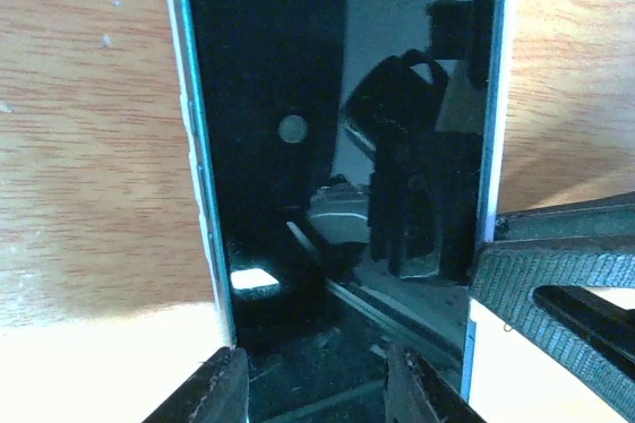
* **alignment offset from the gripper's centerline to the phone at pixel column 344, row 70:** right 0.6 centimetres; up 5.8 centimetres
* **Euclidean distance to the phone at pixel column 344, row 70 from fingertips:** 6.6 centimetres
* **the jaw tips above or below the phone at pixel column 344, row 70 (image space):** below
